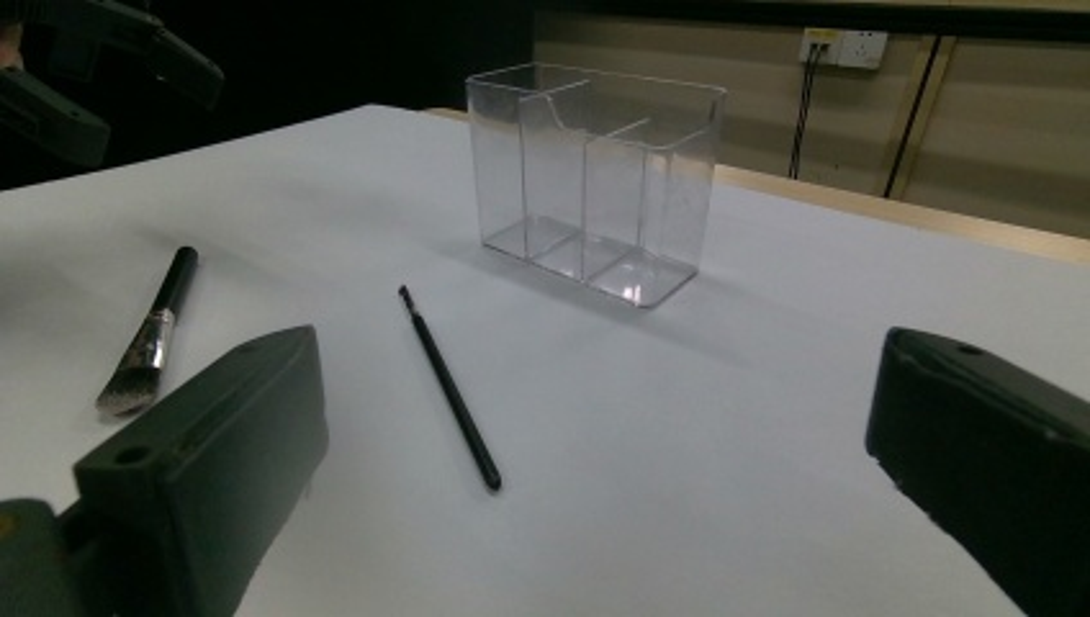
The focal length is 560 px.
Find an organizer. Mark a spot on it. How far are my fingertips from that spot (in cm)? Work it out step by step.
Where the fingertips would meet: at (588, 340), depth: about 11.2 cm
Organizer: at (595, 140), depth: about 25.9 cm
Ahead = object depth - fingertip depth = 25.9 - 11.2 = 14.7 cm
Right of the fingertips: about 1.5 cm
Down from the fingertips: about -8.4 cm
Total distance = sqrt(ahead^2 + right^2 + down^2) = sqrt(14.7^2 + 1.5^2 + (-8.4)^2) = 17.0 cm
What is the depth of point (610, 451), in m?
0.21
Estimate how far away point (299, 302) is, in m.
0.30
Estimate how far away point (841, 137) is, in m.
1.34
